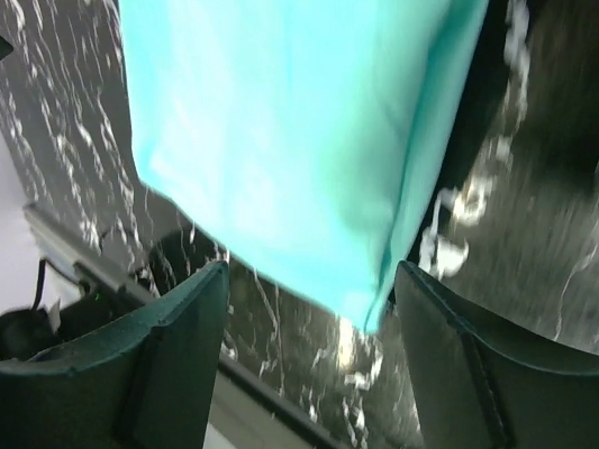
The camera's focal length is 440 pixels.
In this picture, how far from the camera is the point at <456, 57>?
a. 22 cm
b. 14 cm
c. 36 cm
d. 9 cm
b. 14 cm
Estimate how far from the lens the point at <554, 219> is.
a. 16 cm
b. 11 cm
a. 16 cm
What's the z-distance of the point at <66, 318> from the camera?
a. 57 cm
b. 80 cm
a. 57 cm
Along the camera's optical axis, how much farther is the point at <166, 273> than the point at <510, 25>?
a. 30 cm
b. 19 cm
c. 49 cm
a. 30 cm
